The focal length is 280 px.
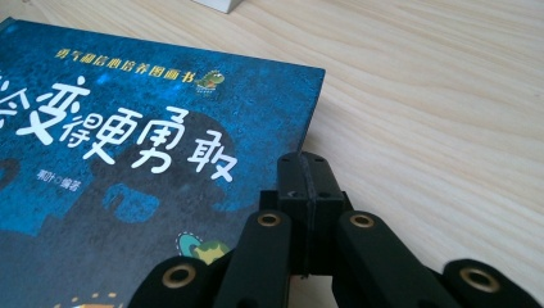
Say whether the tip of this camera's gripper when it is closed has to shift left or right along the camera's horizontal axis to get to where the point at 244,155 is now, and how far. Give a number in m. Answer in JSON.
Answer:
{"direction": "left", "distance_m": 0.018}

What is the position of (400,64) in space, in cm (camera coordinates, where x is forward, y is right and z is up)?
(17.6, 8.2, 5.6)

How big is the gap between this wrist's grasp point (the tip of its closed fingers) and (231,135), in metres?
0.03

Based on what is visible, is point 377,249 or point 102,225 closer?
point 377,249

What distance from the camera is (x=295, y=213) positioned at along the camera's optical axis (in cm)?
7.6

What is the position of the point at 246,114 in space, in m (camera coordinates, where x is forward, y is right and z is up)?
(0.129, -0.011, 0.018)

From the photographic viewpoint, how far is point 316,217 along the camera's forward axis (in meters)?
0.08

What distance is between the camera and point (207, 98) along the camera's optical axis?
0.442 ft

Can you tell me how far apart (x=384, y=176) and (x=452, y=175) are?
0.03 m

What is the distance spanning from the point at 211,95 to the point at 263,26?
101mm

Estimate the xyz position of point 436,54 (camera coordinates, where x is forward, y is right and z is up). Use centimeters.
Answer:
(17.6, 10.5, 6.3)

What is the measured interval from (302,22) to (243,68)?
0.09 m

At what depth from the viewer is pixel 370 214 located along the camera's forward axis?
0.07 m

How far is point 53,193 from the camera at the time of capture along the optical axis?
4.52 inches

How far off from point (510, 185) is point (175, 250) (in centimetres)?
15.4

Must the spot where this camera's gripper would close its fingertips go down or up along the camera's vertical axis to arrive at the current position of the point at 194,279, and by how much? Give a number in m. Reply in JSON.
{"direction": "down", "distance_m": 0.019}

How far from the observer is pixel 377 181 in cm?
14.2

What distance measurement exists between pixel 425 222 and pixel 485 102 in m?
0.08

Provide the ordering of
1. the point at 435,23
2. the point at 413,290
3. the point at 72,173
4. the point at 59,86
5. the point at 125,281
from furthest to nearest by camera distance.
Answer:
1. the point at 435,23
2. the point at 59,86
3. the point at 72,173
4. the point at 125,281
5. the point at 413,290

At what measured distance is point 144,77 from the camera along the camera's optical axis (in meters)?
0.14

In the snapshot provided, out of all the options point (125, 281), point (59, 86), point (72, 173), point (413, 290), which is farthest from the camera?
point (59, 86)

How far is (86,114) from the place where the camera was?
0.14 meters

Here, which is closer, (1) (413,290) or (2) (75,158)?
(1) (413,290)

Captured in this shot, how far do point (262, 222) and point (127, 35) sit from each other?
0.717 ft

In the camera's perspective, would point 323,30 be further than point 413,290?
Yes

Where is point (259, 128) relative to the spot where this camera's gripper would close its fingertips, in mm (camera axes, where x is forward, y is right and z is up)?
(6, -14, 17)

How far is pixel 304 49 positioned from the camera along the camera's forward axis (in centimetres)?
19.2
